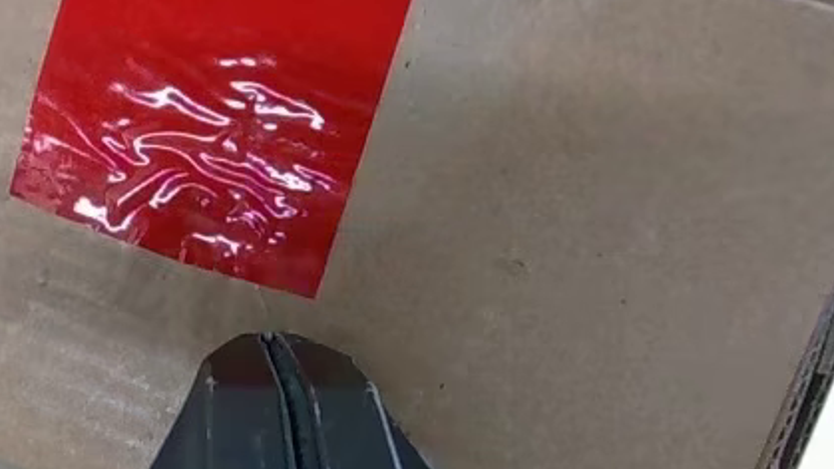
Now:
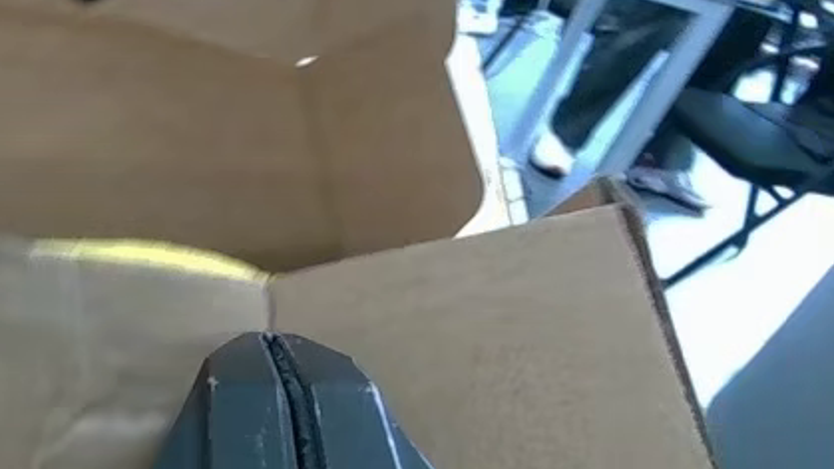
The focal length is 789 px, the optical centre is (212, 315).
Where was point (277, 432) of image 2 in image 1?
on the gripper
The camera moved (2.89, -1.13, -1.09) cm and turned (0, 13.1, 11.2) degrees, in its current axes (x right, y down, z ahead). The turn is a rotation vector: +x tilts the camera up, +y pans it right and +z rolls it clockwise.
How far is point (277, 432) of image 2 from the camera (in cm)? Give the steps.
In image 1: it moves with the camera, so can't triangulate
Depth by eye ≈ 7.2 cm
